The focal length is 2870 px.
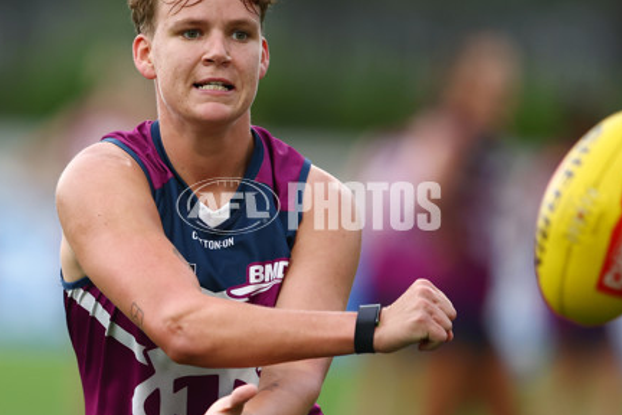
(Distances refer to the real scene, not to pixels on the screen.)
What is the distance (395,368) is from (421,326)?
14.8 meters

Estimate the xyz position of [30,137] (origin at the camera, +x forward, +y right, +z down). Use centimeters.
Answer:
(3397, -332, -83)

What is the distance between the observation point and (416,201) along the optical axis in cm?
1817

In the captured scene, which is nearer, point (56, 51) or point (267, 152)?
point (267, 152)

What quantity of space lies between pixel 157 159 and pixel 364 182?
1262cm

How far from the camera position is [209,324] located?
23.0ft

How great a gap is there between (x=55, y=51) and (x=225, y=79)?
3053 centimetres

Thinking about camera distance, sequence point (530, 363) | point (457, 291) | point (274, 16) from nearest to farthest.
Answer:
point (457, 291)
point (530, 363)
point (274, 16)

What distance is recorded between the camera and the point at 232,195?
8.01m

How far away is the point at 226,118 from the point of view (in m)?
7.72

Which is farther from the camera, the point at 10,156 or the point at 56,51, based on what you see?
the point at 56,51

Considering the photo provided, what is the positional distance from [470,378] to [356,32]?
22774 millimetres

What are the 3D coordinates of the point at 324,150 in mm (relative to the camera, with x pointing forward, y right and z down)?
(32625, 156, -647)

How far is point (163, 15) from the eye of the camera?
775cm

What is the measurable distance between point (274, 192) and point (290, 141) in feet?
84.1

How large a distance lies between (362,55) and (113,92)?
59.2 feet

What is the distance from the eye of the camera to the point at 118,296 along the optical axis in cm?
725

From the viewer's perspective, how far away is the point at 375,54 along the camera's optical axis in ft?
124

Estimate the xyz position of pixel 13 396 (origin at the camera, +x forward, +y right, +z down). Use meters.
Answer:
(24.13, -2.50, 1.59)

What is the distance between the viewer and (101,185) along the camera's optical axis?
7.52 metres

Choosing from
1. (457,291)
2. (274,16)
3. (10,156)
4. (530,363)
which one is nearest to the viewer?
(457,291)

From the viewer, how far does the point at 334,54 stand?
38093 mm

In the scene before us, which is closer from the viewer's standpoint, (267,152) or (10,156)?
(267,152)
